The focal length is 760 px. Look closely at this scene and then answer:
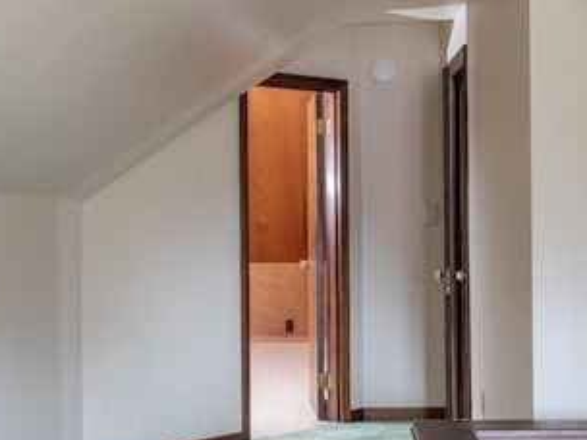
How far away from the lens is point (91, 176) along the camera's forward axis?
3.22 metres

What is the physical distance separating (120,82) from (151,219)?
1468mm

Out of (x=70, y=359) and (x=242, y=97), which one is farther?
(x=242, y=97)

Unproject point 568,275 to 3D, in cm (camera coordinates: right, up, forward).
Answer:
(85, -17, 234)

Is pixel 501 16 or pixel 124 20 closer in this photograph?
pixel 124 20

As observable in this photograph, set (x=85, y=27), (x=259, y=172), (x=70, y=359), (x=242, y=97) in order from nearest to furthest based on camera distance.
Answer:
(x=85, y=27)
(x=70, y=359)
(x=242, y=97)
(x=259, y=172)

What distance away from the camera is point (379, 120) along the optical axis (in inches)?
177

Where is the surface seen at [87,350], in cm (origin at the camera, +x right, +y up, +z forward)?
(-96, -61, 361)

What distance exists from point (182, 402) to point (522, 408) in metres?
1.96

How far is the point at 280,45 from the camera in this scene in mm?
3252

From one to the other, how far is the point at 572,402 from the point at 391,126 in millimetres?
2437

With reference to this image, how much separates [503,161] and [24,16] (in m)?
1.69

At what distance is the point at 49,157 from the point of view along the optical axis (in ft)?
8.56

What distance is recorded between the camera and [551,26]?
235cm

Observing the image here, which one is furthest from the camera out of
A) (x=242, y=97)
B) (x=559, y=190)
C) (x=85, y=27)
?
(x=242, y=97)

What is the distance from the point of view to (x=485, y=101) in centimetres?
296

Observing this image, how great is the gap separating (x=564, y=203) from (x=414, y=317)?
2.23m

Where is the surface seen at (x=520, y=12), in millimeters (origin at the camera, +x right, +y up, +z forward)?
(736, 673, 2459)

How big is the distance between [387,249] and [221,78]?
5.87ft

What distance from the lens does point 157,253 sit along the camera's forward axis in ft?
12.4

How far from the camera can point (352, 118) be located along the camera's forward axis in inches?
176

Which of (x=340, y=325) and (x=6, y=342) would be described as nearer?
(x=6, y=342)

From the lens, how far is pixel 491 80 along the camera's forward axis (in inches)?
113
